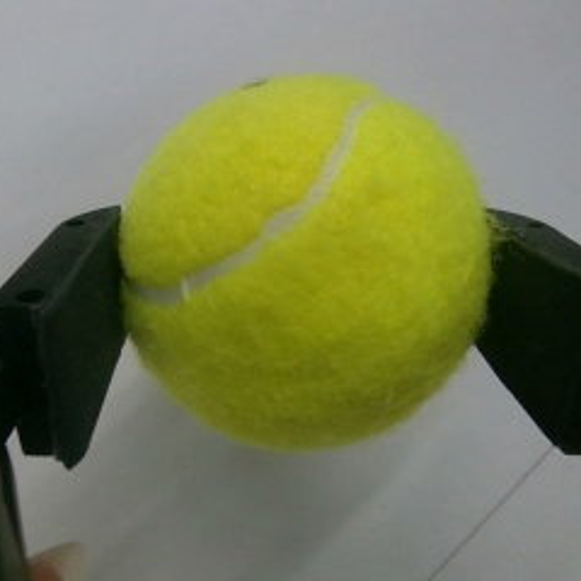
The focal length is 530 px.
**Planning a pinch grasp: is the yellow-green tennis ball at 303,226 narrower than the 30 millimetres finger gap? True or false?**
false

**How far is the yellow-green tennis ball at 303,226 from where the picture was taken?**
approx. 64 millimetres

